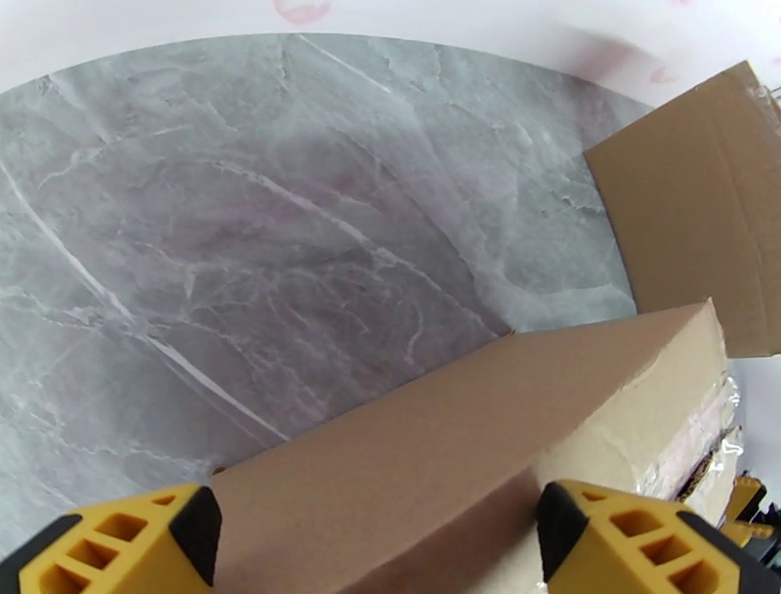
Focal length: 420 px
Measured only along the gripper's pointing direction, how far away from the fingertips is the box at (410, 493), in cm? 1.3 cm
